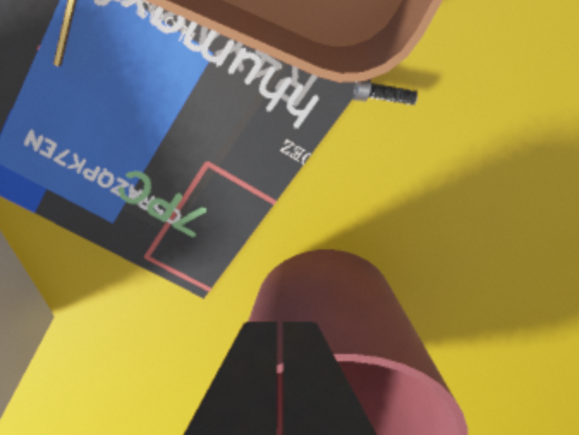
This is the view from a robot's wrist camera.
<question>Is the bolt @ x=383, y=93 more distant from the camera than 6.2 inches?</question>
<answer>Yes</answer>
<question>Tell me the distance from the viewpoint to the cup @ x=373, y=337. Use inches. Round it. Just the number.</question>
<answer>8</answer>
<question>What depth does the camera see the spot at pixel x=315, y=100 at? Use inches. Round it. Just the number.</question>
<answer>9</answer>
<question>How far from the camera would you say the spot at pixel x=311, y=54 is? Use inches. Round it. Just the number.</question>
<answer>7</answer>
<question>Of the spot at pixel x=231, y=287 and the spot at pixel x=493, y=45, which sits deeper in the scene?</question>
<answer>spot at pixel x=231, y=287</answer>
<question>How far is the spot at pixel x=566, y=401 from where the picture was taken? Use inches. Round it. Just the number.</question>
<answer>12</answer>
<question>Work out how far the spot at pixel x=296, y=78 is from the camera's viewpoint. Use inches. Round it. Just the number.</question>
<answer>9</answer>
